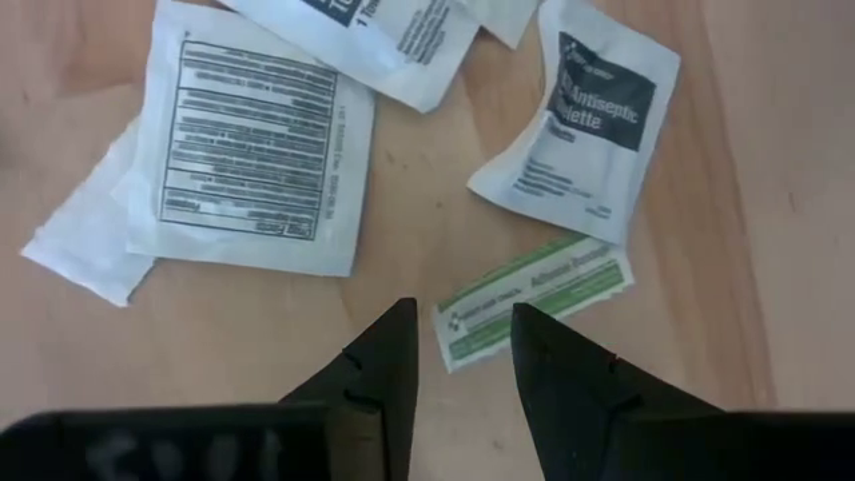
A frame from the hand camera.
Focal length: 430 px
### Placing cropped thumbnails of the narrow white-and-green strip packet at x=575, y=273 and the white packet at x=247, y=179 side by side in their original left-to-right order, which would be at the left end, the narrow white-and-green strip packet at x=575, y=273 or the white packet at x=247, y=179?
the white packet

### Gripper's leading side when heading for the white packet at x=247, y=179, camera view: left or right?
left

